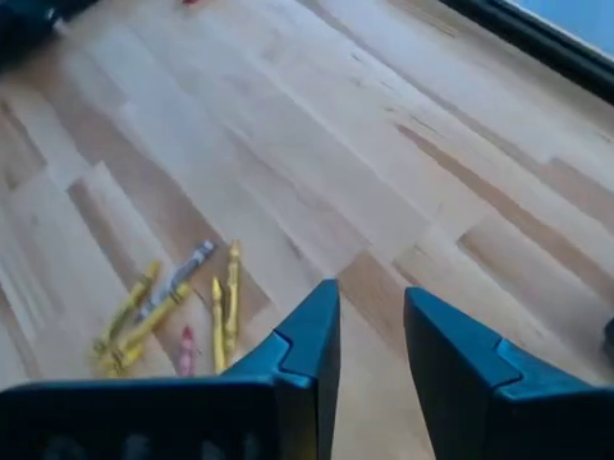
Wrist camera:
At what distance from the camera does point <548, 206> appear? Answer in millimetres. That's 308 mm.
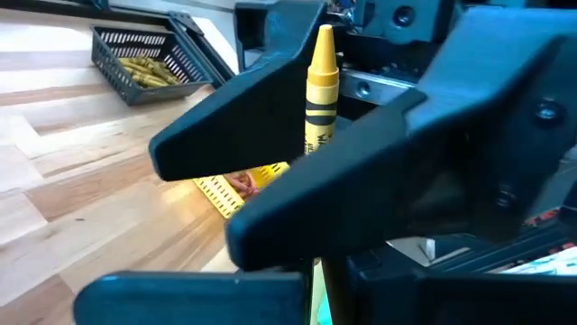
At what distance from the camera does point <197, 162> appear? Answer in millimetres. That's 80 mm.
